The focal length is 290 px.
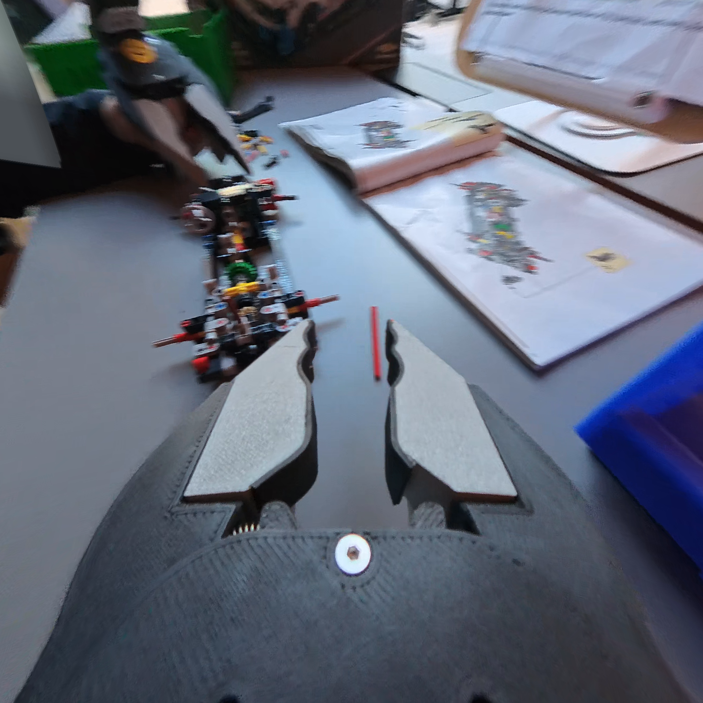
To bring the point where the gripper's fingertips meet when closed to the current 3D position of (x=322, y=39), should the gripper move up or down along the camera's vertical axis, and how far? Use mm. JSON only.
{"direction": "up", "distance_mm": 646}

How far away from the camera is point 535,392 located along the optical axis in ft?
0.605

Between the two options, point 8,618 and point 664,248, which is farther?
point 664,248

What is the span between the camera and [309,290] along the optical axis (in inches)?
9.92

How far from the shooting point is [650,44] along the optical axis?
0.814ft

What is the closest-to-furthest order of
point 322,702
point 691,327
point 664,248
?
point 322,702
point 691,327
point 664,248

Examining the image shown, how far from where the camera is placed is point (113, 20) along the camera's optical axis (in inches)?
10.83

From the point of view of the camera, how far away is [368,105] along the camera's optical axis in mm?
491

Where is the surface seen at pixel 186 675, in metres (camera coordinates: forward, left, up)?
(0.038, 0.021, -0.042)

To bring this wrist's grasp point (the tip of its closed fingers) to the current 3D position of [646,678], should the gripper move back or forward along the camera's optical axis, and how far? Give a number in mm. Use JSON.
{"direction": "back", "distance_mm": 112}

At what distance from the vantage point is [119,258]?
29.7 cm

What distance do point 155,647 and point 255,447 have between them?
37 mm

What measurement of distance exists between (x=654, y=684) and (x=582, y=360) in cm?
19.5

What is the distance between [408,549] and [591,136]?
53.0cm

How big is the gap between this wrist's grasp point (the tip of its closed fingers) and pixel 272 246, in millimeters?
167

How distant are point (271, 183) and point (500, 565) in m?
0.357

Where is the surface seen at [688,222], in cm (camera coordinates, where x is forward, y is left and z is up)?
(26.8, -30.7, 11.7)

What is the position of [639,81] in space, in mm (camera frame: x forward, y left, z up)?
(254, -247, 232)

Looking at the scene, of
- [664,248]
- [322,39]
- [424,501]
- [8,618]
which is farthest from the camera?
[322,39]

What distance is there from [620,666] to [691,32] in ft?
1.381

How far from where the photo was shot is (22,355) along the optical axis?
23.1cm

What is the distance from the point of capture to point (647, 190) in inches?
11.90

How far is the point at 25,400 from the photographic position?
20.8cm

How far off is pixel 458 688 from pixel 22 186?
58.0 cm

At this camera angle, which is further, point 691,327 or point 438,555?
point 691,327

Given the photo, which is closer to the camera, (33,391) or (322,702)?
(322,702)

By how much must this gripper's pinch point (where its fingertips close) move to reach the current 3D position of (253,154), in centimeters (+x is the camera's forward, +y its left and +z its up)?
(25.7, 13.6, 26.0)
